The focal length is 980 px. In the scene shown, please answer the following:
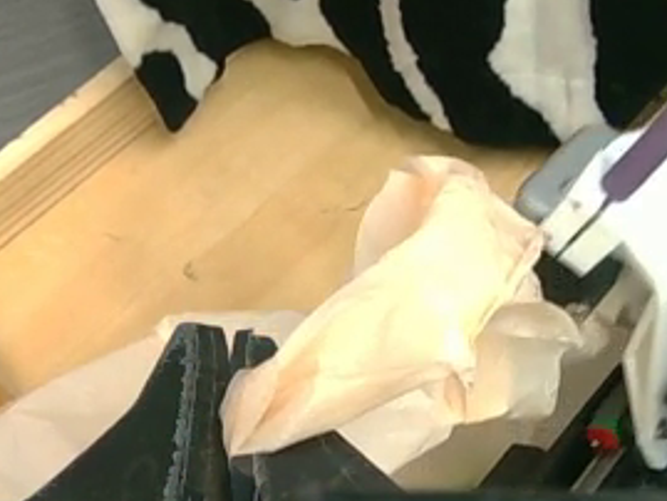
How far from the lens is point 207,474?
8.9cm

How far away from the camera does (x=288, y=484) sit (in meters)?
0.087

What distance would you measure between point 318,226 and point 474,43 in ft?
0.399

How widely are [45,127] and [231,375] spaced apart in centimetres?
39.0

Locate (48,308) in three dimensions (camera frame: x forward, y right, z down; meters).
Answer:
(0.485, -0.145, 0.030)

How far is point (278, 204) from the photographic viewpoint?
0.508 metres

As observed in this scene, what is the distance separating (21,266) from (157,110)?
111mm

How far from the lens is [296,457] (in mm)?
94

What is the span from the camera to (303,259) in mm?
493

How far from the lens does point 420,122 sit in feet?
1.732

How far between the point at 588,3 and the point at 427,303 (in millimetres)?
329

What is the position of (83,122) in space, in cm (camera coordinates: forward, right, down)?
(48.8, -12.8, -6.5)

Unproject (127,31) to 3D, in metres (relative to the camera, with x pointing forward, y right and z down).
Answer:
(0.425, -0.092, -0.097)

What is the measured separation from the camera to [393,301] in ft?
0.423

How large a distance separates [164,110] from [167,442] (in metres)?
0.399

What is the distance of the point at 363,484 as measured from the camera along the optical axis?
8.6 centimetres

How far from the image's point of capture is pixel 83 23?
57.5cm
